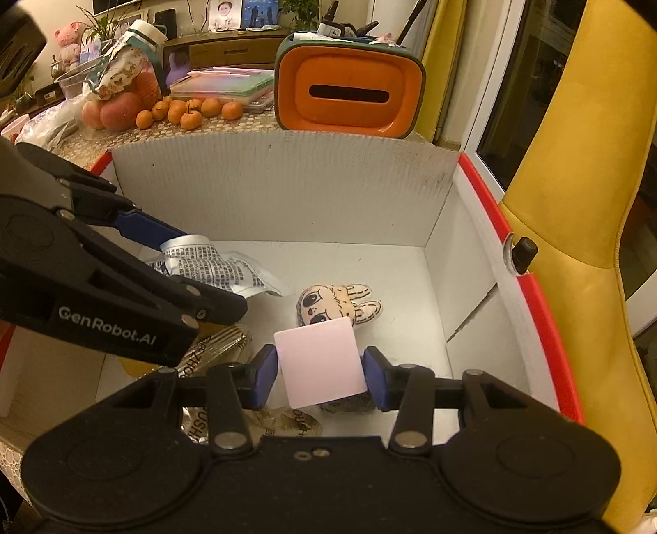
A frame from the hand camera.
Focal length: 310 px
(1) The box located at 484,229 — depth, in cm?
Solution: 17.3 cm
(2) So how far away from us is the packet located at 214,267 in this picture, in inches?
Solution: 6.8 in
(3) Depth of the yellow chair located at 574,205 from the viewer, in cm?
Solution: 25.6 cm
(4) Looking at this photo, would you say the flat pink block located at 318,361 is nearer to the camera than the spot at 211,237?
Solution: Yes
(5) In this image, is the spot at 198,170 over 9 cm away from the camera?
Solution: Yes
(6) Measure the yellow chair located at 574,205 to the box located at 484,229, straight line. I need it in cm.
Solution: 21.3 cm
